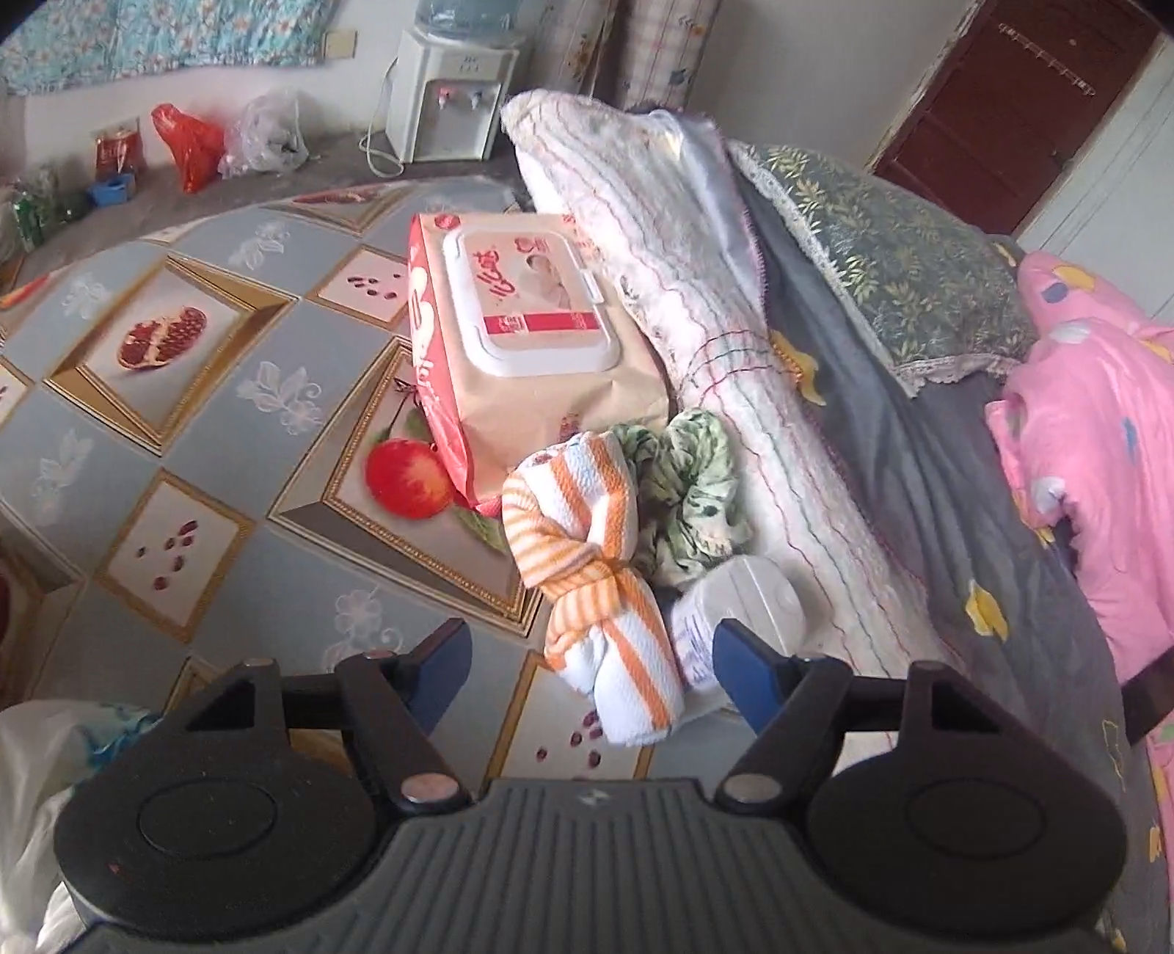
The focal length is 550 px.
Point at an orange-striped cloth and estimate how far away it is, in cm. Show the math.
Location: (569, 501)
Edge pixels: (550, 447), (646, 743)
Size in the image = sqrt((646 - 550)^2 + (743 - 447)^2) = 311 px
Real size: about 12.1 cm
Depth = focal length * real size / size in the image = 550 * 12.1 / 311 = 21.4 cm
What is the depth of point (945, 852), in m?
0.04
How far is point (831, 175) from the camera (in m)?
0.43
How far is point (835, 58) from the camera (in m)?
1.48
